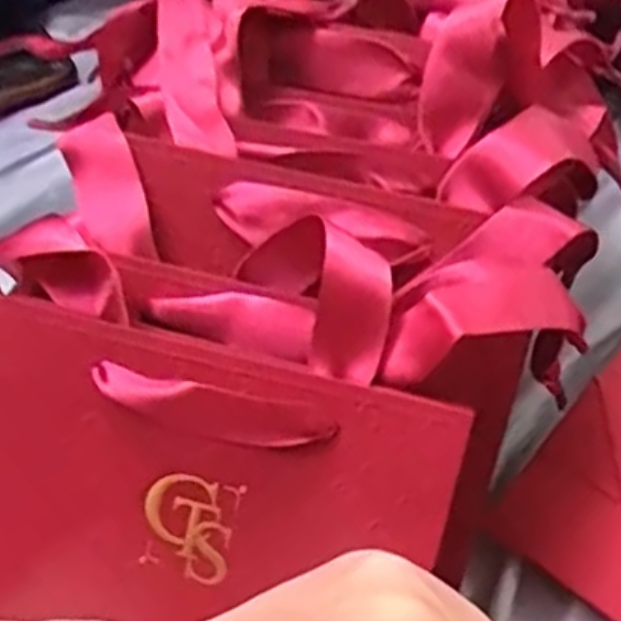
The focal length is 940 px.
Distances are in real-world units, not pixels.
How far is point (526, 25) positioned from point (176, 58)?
11.3 cm

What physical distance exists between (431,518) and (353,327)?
5.7cm

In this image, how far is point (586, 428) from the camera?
33.2 centimetres

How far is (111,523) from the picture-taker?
0.263 meters

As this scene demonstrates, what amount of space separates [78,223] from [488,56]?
0.139 metres

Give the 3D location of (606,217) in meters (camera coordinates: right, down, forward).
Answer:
(0.141, -0.043, 0.459)

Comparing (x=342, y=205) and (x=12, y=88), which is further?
(x=12, y=88)

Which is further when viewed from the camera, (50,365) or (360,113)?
(360,113)

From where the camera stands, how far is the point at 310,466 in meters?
0.258

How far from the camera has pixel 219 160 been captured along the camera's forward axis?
0.297 metres

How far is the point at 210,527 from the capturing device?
26.1 cm

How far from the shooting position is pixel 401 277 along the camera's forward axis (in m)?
0.278

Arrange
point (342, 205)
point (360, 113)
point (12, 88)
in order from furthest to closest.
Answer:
1. point (12, 88)
2. point (360, 113)
3. point (342, 205)

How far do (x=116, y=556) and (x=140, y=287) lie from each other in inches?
3.12

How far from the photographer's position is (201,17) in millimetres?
328

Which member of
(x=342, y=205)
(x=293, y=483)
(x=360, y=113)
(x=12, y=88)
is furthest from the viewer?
(x=12, y=88)

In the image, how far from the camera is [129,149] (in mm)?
301

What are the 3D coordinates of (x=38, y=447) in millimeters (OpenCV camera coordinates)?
(-78, 39, 267)

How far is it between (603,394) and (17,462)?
0.671 ft

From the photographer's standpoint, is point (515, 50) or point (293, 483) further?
point (515, 50)

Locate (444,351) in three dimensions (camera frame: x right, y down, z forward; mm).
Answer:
(36, 11, 255)

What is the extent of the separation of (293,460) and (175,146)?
0.108 m

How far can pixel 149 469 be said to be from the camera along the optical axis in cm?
26.1
